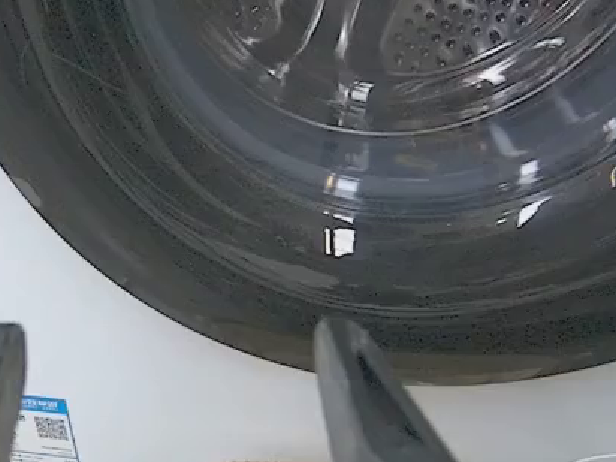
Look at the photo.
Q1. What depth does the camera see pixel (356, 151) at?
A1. 46.0 centimetres.

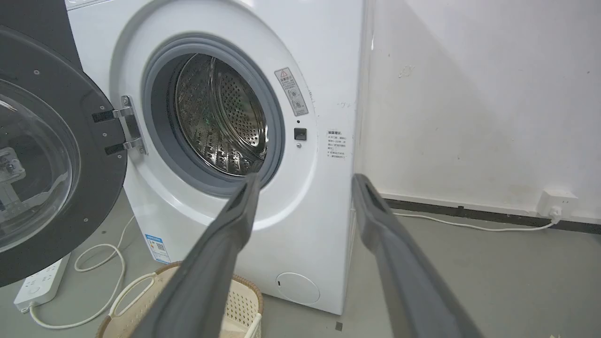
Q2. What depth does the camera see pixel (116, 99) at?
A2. 51.5 centimetres.

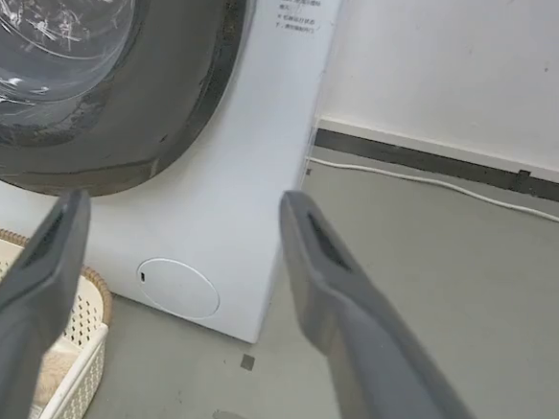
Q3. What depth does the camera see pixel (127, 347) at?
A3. 62.7 centimetres.

